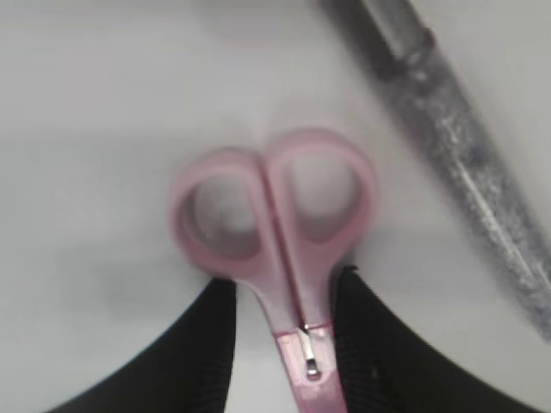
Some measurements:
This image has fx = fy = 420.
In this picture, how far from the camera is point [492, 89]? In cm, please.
Approx. 9.7 cm
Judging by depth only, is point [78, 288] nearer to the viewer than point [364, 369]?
No
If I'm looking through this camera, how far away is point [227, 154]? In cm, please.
Approx. 10.3 cm
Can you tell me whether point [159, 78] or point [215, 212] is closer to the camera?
Point [159, 78]
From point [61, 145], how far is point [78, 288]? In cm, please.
Approx. 3.9 cm
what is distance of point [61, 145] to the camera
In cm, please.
Approx. 9.5 cm
